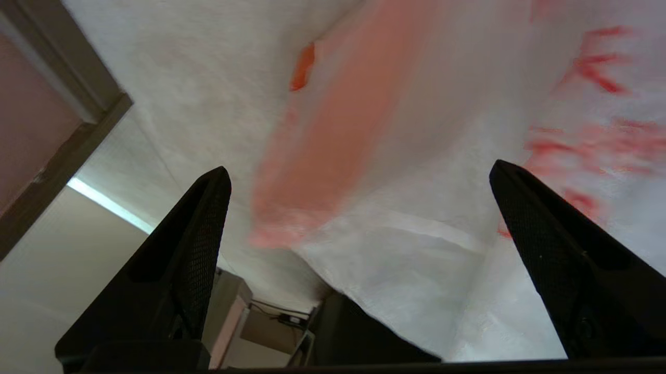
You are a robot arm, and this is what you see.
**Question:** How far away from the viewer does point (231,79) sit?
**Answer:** Roughly 26.0 cm from the viewpoint.

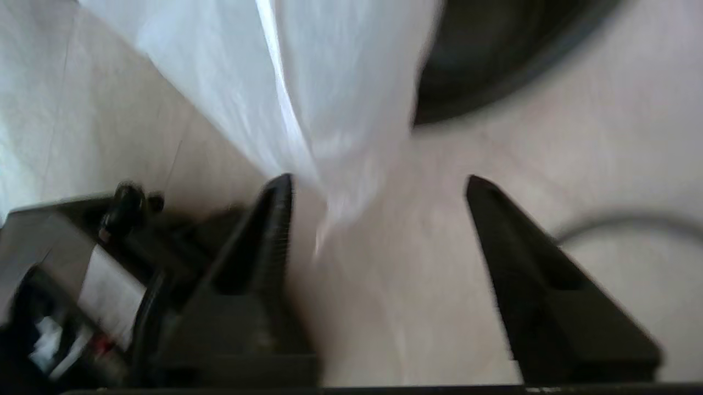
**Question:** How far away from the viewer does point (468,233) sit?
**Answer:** Roughly 46.1 cm from the viewpoint.

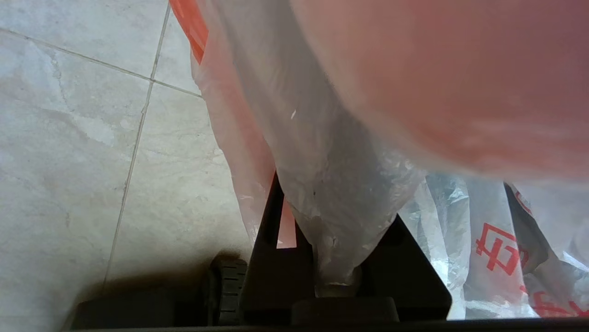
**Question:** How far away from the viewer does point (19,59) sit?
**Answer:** Roughly 29.4 cm from the viewpoint.

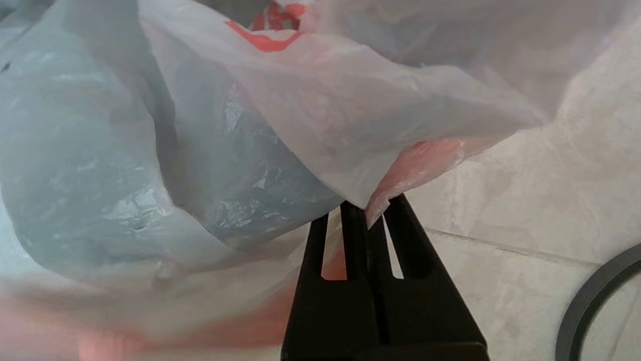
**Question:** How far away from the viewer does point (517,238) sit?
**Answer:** Roughly 37.0 cm from the viewpoint.

